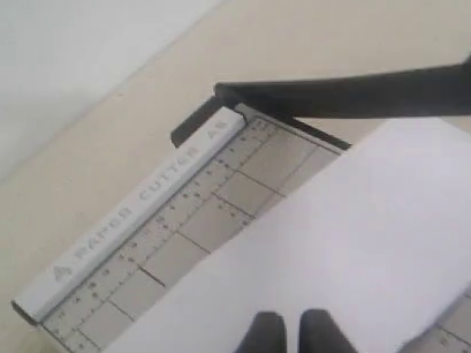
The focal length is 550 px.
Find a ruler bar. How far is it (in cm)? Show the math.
Position in the image: (88, 254)
Edges: (22, 314), (235, 113)
Span in the image = √((235 - 22)² + (314 - 113)²) = 293 px
Actual span ≈ 16.5 cm
Depth = focal length · actual span / span in the image = 550 · 16.5 / 293 = 31.0 cm
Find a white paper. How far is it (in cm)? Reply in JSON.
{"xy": [400, 225], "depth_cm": 28.7}
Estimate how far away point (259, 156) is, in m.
0.33
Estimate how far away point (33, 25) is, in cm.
37.7
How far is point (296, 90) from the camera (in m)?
0.32
